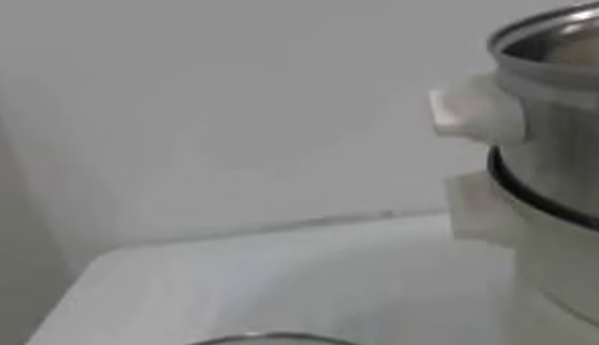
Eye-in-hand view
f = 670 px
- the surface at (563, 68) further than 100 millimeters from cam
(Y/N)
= Y
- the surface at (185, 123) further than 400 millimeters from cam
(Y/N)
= Y
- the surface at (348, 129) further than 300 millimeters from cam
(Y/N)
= Y
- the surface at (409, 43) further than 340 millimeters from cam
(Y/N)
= Y
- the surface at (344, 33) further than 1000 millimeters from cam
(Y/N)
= N
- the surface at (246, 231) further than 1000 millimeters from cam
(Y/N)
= N
